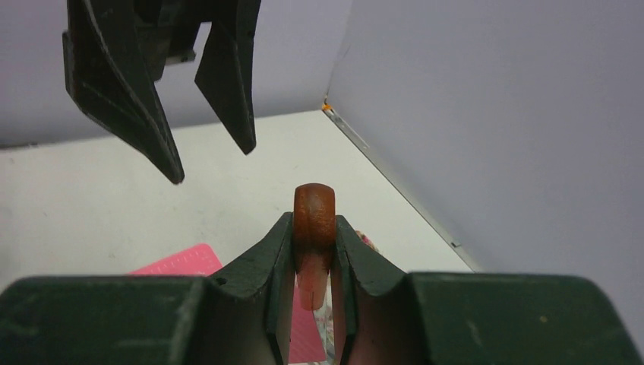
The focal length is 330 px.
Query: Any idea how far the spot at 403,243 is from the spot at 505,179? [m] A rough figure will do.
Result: 0.22 m
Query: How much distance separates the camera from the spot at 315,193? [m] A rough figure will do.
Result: 0.11 m
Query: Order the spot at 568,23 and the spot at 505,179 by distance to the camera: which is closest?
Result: The spot at 568,23
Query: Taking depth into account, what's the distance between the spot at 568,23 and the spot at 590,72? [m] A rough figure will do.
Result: 0.08 m
